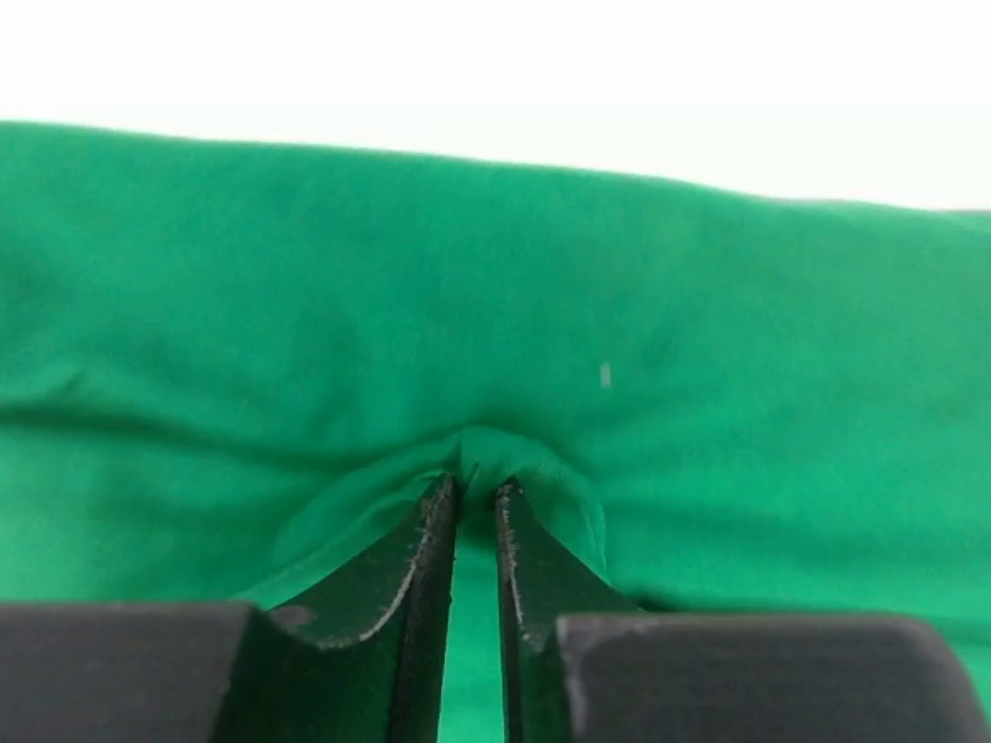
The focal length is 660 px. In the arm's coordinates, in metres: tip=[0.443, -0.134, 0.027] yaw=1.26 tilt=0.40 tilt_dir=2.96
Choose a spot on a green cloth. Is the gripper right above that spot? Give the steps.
Green cloth: at (226, 348)
Spot straight below the gripper: (471, 512)
Error right in the picture ≈ -0.052 m
Error up in the picture ≈ 0.038 m
Picture right, in the arm's axes = (cos(yaw), sin(yaw)) = (cos(1.26), sin(1.26)) = (0.306, 0.952)
Picture up, in the arm's axes = (-sin(yaw), cos(yaw)) = (-0.952, 0.306)
Move = error right * picture right + error up * picture up = -0.052 * (0.306, 0.952) + 0.038 * (-0.952, 0.306) = (-0.052, -0.038) m
Goal = tip + move = (0.443, -0.134) + (-0.052, -0.038) = (0.391, -0.172) m
Distance to move = sqrt((-0.052)^2 + (-0.038)^2) = 0.064 m
Lined up (within 0.02 m)? 0.064 >= 0.02, so no
